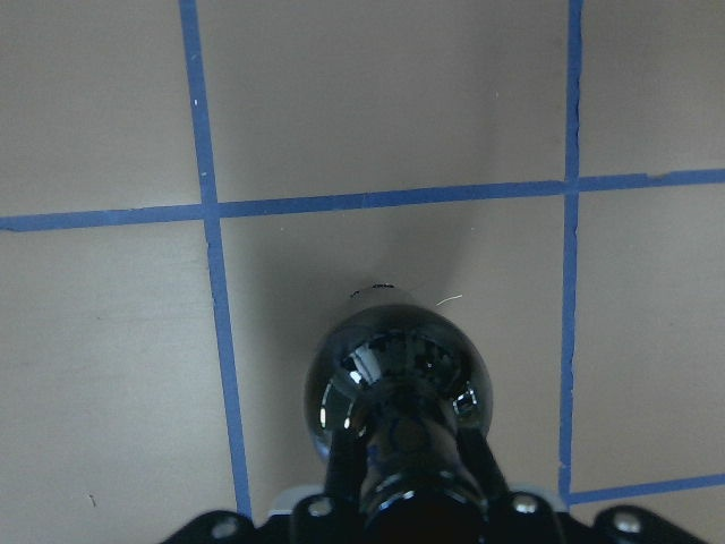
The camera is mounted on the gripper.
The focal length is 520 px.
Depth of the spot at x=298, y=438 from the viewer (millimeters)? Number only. 374
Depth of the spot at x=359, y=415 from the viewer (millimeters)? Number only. 165
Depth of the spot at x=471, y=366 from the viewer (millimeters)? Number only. 193
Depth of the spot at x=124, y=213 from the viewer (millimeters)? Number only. 332
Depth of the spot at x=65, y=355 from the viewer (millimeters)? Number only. 346
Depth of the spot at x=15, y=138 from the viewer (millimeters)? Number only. 318
